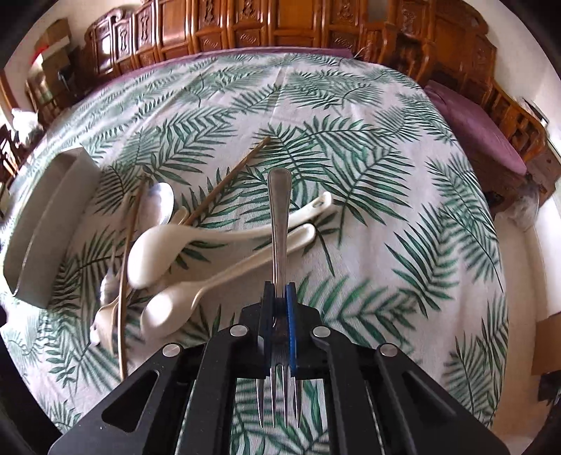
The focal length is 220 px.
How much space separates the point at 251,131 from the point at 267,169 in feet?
0.230

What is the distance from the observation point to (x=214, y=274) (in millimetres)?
153

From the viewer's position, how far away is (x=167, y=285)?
0.492 feet

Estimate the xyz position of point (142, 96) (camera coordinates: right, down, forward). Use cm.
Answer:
(-30.2, -31.1, 33.1)

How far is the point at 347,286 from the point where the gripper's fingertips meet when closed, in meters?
0.052

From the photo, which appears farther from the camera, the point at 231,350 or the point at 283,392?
the point at 283,392

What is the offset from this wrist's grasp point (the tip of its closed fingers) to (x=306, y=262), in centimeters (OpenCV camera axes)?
(1.9, -1.7, 2.8)

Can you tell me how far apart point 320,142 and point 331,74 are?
250 millimetres

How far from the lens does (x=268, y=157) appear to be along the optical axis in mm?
209

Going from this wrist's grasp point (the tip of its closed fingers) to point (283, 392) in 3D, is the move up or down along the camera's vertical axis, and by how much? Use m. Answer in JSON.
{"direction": "down", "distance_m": 0.066}

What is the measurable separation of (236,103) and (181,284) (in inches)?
10.28

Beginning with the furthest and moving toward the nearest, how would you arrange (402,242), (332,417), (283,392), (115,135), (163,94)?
1. (163,94)
2. (115,135)
3. (402,242)
4. (283,392)
5. (332,417)

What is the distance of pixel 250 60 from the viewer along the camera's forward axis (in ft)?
1.226

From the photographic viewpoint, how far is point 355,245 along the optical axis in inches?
6.40

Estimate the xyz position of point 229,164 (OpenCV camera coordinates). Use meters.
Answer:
(-0.050, -0.073, 0.206)

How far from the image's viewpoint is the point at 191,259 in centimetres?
16.0

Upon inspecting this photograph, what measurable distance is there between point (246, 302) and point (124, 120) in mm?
402

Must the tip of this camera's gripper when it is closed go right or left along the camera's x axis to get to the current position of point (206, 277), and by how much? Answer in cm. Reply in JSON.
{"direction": "left", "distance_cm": 5.5}

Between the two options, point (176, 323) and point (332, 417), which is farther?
point (176, 323)

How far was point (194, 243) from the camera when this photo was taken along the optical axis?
0.166m

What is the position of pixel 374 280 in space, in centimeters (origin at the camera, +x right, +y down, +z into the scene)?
(7.2, 3.3, 14.9)

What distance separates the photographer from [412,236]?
16.5 centimetres

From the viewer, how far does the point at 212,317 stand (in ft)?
0.459

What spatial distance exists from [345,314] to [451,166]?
24.8 cm

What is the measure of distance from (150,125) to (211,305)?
289mm

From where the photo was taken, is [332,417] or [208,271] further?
[208,271]

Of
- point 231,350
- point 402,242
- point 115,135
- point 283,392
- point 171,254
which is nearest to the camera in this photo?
point 231,350
